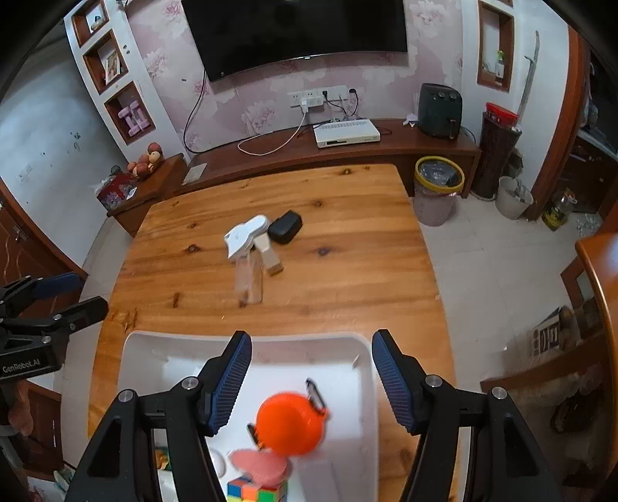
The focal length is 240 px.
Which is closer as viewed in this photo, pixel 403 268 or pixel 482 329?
pixel 403 268

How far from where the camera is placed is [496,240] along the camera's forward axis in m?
1.015

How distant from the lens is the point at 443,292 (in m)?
0.938

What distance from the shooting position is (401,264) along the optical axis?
1.081 feet

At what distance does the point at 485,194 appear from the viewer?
1135 mm

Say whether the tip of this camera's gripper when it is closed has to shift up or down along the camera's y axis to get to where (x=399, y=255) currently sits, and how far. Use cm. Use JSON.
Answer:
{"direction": "up", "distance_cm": 6.3}

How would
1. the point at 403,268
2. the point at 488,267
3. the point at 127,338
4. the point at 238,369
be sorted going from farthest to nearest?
1. the point at 488,267
2. the point at 403,268
3. the point at 127,338
4. the point at 238,369

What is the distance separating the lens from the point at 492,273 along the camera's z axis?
0.930 meters

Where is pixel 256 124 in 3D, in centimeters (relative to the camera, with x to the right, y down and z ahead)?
(-33.5, -88.6, 118.6)

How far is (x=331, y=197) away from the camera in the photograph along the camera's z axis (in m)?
0.425

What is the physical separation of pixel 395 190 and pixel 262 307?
0.317 meters

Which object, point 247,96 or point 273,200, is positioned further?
point 247,96

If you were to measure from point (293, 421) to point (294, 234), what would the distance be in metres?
0.277

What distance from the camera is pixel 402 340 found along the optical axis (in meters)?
0.273

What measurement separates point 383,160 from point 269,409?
1.139 meters

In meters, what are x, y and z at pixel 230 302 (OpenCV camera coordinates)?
(-0.122, 0.043, 0.339)

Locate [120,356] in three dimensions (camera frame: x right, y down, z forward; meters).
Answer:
(-0.354, 0.152, 0.312)

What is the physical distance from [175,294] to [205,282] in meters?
0.065

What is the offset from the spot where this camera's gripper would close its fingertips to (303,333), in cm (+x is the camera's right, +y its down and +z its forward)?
(-1.4, 4.0, 17.0)

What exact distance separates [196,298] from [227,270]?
7.0 centimetres

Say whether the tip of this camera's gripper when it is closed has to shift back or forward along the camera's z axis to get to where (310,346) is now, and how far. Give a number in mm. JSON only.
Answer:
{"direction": "forward", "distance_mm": 95}

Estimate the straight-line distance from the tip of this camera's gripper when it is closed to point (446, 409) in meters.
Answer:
0.083

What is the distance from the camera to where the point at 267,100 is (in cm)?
105.9

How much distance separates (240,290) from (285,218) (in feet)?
0.446

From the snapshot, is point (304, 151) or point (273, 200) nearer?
point (273, 200)

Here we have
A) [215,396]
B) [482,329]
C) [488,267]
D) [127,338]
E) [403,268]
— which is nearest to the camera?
[215,396]

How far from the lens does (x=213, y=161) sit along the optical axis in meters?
1.186
